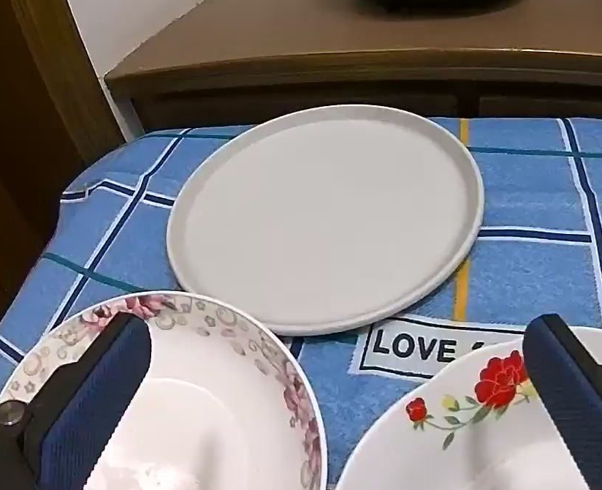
The photo places the point at 14,134 at a depth of four hundred thirty-five millimetres.
From the viewpoint of this photo, the point at 88,63 is four hundred millimetres away.
Relative to the camera, the point at 213,239 sits at a depth of two hundred eighty-six millimetres.
Measured point to point, the point at 77,223 and the point at 14,134 are two hundred twenty-three millimetres apart.
The distance separating the point at 88,63 and the point at 532,398 is roughly four hundred sixty-six millimetres.
